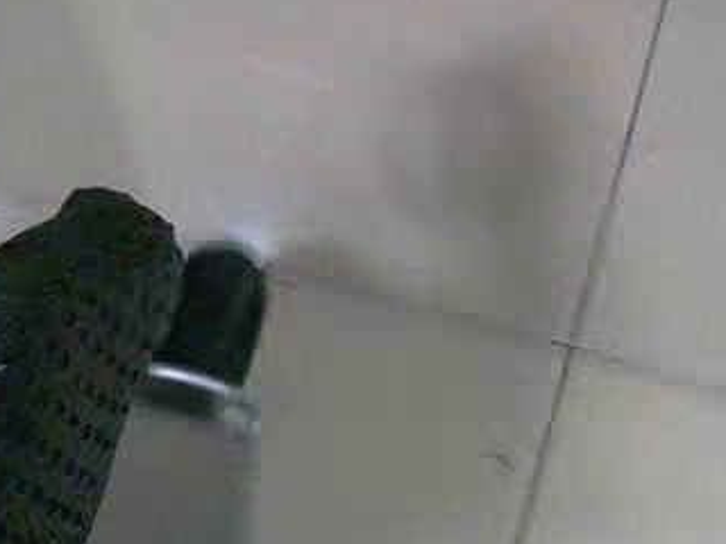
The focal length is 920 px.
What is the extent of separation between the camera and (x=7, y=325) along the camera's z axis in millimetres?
73

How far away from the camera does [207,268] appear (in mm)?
577

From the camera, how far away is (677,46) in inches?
23.25

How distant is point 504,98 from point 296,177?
14.6 cm

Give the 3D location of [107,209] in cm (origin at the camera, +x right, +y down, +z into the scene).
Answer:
(-2.5, -0.6, 9.2)

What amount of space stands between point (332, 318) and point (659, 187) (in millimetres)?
231

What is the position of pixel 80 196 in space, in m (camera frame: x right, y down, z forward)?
(-0.031, -0.008, 0.101)

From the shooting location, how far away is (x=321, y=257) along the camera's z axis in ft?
1.95

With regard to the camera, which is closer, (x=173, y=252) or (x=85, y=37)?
(x=173, y=252)

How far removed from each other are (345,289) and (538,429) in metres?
0.15

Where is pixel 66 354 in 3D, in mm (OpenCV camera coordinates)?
(-24, 7, 77)

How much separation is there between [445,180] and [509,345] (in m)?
0.12

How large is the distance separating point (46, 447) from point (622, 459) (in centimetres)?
57.9

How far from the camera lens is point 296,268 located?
1.952 ft

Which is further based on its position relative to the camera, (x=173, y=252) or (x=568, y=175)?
(x=568, y=175)

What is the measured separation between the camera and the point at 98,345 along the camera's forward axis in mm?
83

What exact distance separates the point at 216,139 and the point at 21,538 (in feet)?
1.76

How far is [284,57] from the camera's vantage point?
1.937 feet

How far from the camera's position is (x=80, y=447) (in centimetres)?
7.9

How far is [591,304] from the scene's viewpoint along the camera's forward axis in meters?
0.60
